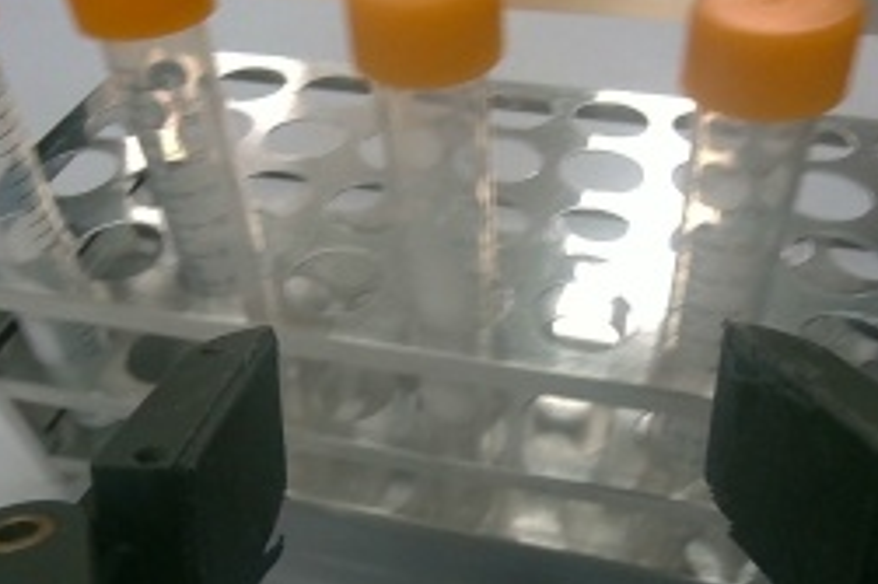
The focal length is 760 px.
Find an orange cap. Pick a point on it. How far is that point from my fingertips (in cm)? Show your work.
Where the fingertips would meet: at (503, 432), depth ≈ 11.2 cm
Orange cap: at (774, 22), depth ≈ 9.0 cm
Forward = object depth - fingertip depth = 9.0 - 11.2 = -2.2 cm
Right of the fingertips ≈ 3.1 cm
Down from the fingertips ≈ -5.0 cm
Distance = √(forward² + right² + down²) = √((-2.2)² + 3.1² + (-5.0)²) = 6.3 cm
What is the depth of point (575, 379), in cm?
12.9
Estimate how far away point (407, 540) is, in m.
0.191
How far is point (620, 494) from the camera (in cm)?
15.2
